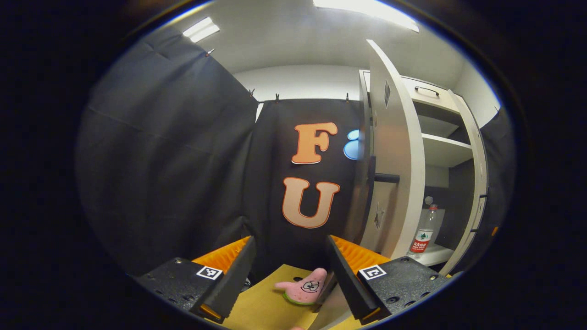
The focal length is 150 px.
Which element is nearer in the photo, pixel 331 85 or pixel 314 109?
pixel 314 109

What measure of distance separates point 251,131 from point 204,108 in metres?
0.442

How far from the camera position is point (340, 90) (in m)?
1.188

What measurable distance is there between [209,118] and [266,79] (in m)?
1.309

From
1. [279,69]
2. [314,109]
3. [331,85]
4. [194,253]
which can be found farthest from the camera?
[279,69]

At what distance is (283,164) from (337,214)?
478 mm

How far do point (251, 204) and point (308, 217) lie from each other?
361 mm

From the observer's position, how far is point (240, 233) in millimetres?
784

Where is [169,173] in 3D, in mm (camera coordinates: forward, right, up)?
(407, -458, -26)

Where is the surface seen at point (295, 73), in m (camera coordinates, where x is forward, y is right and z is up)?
(1.391, 0.032, 1.266)

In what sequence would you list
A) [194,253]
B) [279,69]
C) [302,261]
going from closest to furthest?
1. [194,253]
2. [302,261]
3. [279,69]

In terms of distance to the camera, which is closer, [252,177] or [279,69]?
[252,177]

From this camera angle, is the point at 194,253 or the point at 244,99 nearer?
the point at 194,253

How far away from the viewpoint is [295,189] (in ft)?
2.845

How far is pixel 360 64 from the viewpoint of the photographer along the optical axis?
1.261 m

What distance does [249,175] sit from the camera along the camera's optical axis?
34.69 inches

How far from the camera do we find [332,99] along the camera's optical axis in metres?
0.955

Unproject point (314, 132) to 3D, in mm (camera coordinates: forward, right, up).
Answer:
(912, 145, 260)

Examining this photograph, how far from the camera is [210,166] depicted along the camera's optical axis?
617mm

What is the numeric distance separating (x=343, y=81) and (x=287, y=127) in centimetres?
93.5

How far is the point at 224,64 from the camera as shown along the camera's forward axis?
5.029ft

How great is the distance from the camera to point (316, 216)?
0.801 m

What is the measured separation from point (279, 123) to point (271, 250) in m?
1.025
